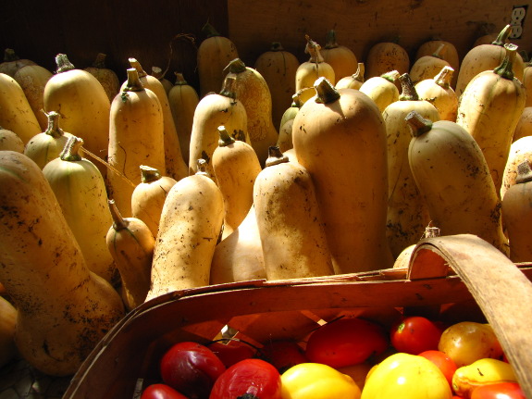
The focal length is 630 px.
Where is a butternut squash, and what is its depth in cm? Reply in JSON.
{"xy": [346, 173], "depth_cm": 76.2}
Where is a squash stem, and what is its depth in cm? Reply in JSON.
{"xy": [507, 63], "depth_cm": 86.2}
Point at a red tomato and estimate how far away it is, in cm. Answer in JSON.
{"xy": [346, 342], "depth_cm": 62.9}
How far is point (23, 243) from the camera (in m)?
0.71
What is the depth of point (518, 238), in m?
0.76
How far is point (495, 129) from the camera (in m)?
0.87
